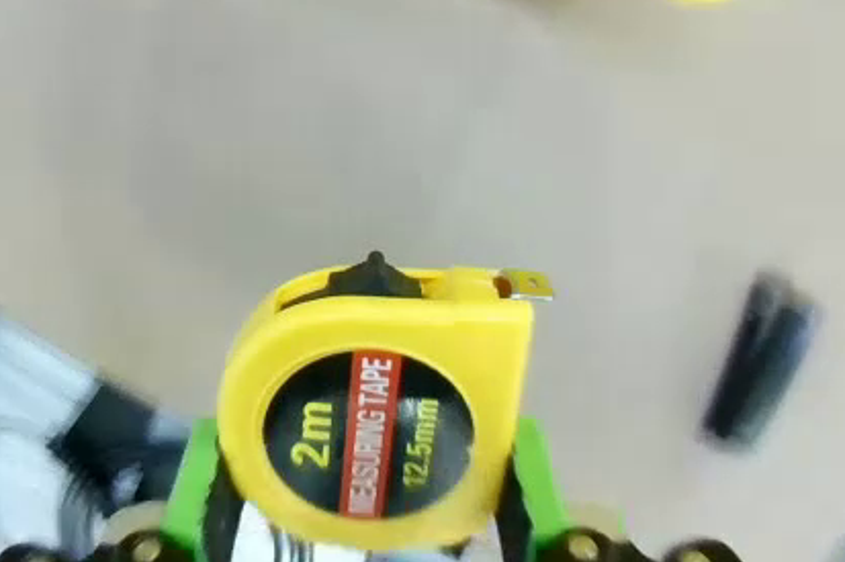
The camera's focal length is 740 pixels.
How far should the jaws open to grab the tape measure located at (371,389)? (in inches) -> 1.9 in
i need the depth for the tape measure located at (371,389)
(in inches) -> 4.7 in
